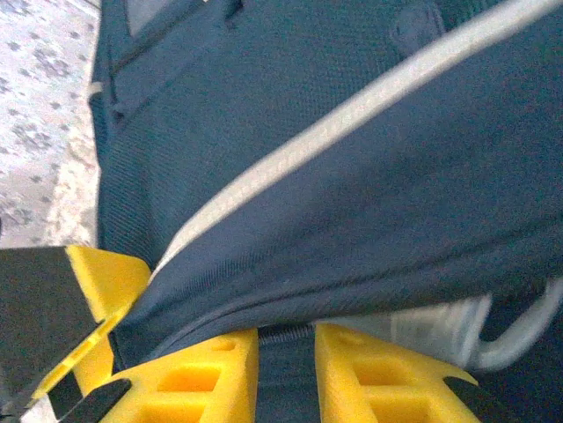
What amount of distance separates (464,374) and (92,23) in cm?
66.8

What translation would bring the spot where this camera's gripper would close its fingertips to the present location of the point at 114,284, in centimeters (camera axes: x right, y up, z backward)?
(-7.0, 0.6, -4.7)

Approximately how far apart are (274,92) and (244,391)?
11.0 cm

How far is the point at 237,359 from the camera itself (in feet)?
0.236

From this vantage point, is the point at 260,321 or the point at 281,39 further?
the point at 281,39

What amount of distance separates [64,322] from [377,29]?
0.150 metres

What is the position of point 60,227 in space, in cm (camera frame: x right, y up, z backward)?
(-28.9, -2.1, -44.2)

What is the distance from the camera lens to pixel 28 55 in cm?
48.7

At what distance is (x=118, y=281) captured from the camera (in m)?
0.143

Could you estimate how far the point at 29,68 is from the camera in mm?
488

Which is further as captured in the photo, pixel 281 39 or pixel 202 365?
pixel 281 39

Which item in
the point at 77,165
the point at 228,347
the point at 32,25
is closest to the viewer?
the point at 228,347

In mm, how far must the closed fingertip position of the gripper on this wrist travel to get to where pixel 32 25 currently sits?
612

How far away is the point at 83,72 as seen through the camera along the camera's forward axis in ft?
1.763

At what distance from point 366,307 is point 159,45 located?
8.31 inches

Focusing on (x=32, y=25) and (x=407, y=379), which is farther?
(x=32, y=25)

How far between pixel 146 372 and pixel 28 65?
591mm

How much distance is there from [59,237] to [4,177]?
0.454ft

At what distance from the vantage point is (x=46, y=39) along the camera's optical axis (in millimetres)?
500

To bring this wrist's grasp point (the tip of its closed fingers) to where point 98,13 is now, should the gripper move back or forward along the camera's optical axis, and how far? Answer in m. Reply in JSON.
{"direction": "forward", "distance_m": 0.448}

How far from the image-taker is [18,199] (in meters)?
0.493

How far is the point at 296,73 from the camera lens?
0.436ft

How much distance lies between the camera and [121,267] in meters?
0.149

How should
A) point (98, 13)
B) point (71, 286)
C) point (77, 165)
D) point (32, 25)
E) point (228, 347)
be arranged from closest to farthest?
point (228, 347) < point (71, 286) < point (77, 165) < point (32, 25) < point (98, 13)

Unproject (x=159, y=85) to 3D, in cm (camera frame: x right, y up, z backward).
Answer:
(-7.3, 7.5, -20.4)

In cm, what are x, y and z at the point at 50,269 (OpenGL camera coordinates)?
(-8.9, -2.2, -13.1)

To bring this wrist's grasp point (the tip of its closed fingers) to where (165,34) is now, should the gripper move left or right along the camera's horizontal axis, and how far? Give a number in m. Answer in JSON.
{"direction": "left", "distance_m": 0.075}
